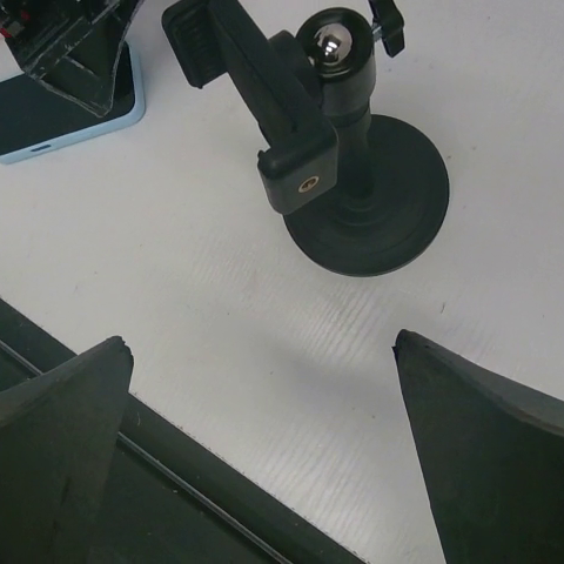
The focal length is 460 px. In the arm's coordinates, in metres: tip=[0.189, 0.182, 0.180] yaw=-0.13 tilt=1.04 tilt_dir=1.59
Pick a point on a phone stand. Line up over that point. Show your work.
Phone stand: at (355, 179)
Spot straight below the gripper: (329, 346)
Gap right in the image ≈ 0.025 m
Gap up in the image ≈ 0.095 m
Image right, in the arm's axes = (cos(yaw), sin(yaw)) = (cos(-0.13), sin(-0.13)) = (0.992, -0.130)
Image up, in the arm's axes = (-sin(yaw), cos(yaw)) = (0.130, 0.992)
Move = gap right · image right + gap up · image up = 0.025 · (0.992, -0.130) + 0.095 · (0.130, 0.992) = (0.037, 0.091) m
New position = tip + move = (0.189, 0.182) + (0.037, 0.091) = (0.226, 0.273) m
Distance to move = √(0.037² + 0.091²) = 0.098 m
Already lined up (within 0.02 m)? 0.098 ≥ 0.02, so no
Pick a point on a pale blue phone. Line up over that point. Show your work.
Pale blue phone: at (32, 122)
Spot straight below the gripper: (329, 346)
Gap right in the image ≈ -0.247 m
Gap up in the image ≈ 0.190 m
Image right, in the arm's axes = (cos(yaw), sin(yaw)) = (cos(-0.13), sin(-0.13)) = (0.992, -0.130)
Image up, in the arm's axes = (-sin(yaw), cos(yaw)) = (0.130, 0.992)
Move = gap right · image right + gap up · image up = -0.247 · (0.992, -0.130) + 0.190 · (0.130, 0.992) = (-0.220, 0.221) m
New position = tip + move = (0.189, 0.182) + (-0.220, 0.221) = (-0.031, 0.403) m
Distance to move = √((-0.220)² + 0.221²) = 0.312 m
Already lined up (within 0.02 m)? 0.312 ≥ 0.02, so no
